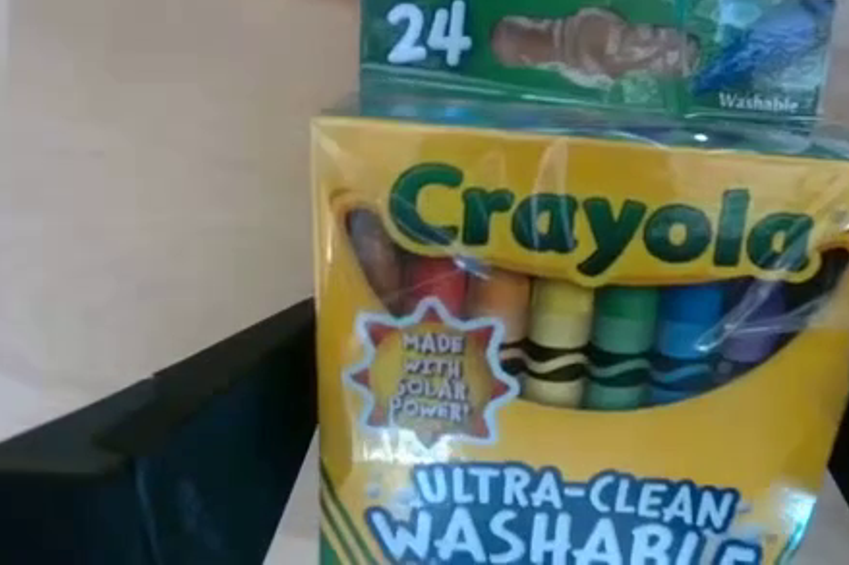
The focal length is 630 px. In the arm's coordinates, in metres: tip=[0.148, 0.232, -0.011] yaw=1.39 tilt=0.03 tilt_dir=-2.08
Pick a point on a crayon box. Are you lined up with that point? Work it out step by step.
Crayon box: pixel (608, 333)
Going straight down, the gripper lands at: (565, 323)
Error right in the image ≈ 0.003 m
Error up in the image ≈ 0.016 m
Image right, in the arm's axes = (cos(yaw), sin(yaw)) = (cos(1.39), sin(1.39)) = (0.180, 0.984)
Image up, in the arm's axes = (-sin(yaw), cos(yaw)) = (-0.984, 0.180)
Move = error right × image right + error up × image up = 0.003 × (0.180, 0.984) + 0.016 × (-0.984, 0.180) = (-0.015, 0.006) m
New position = tip + move = (0.148, 0.232) + (-0.015, 0.006) = (0.133, 0.238) m
Distance to move = √((-0.015)² + 0.006²) = 0.016 m
Lined up (within 0.02 m)? 0.016 < 0.02, so yes
